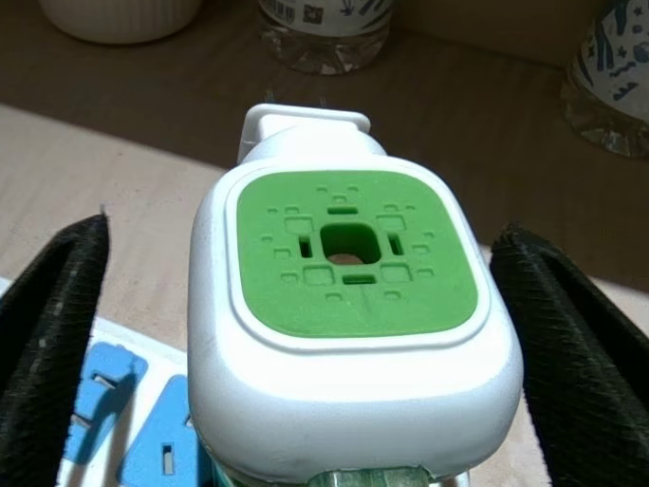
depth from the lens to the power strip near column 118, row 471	5.7 in.
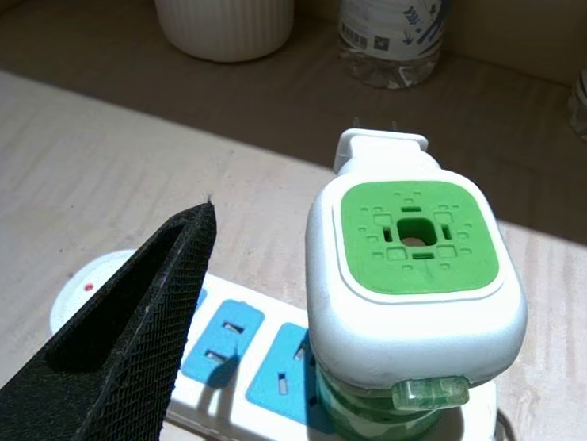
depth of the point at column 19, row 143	11.9 in.
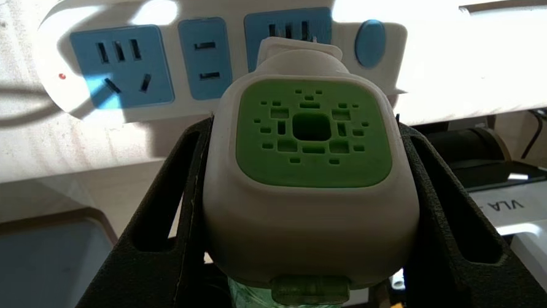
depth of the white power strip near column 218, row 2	6.0 in.
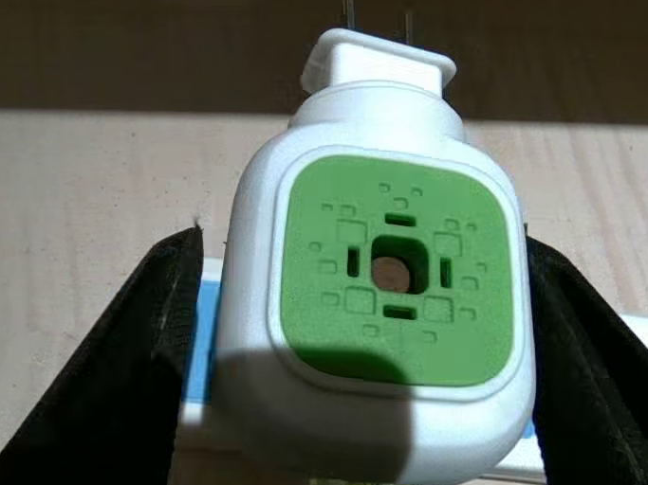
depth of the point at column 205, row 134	8.7 in.
